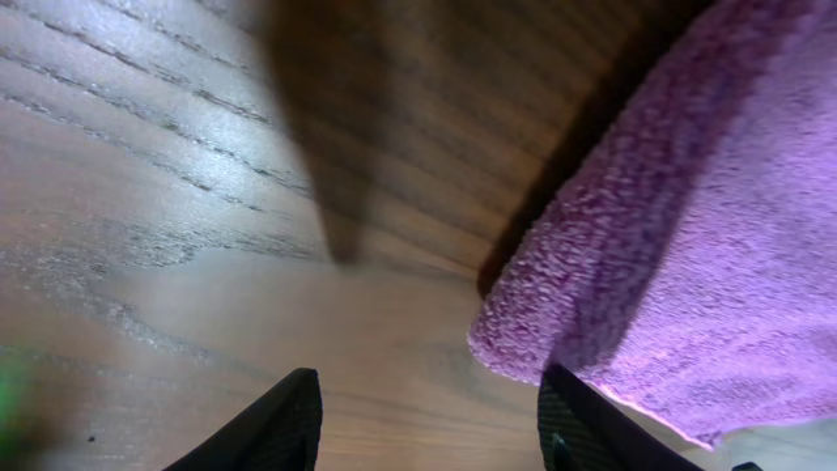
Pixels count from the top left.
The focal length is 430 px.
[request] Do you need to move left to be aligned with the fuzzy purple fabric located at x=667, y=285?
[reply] no
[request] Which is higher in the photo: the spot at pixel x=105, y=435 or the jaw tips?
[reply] the jaw tips
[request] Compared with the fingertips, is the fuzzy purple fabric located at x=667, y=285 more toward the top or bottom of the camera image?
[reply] top
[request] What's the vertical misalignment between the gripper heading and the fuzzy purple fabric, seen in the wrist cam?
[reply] up: 0.9 centimetres
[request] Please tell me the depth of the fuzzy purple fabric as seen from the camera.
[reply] approximately 11.6 centimetres
